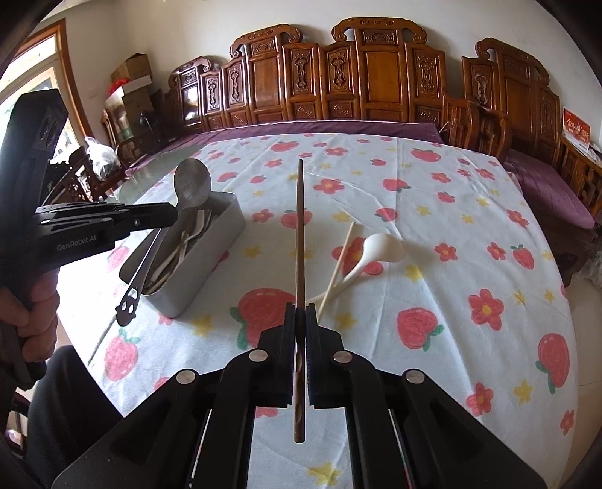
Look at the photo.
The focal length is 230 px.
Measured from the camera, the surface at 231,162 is fifty-nine centimetres away.
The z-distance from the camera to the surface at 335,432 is sixteen centimetres.
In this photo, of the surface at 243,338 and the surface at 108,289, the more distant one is the surface at 108,289.
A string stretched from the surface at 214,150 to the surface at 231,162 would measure twenty centimetres.
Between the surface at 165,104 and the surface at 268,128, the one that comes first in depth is the surface at 268,128.
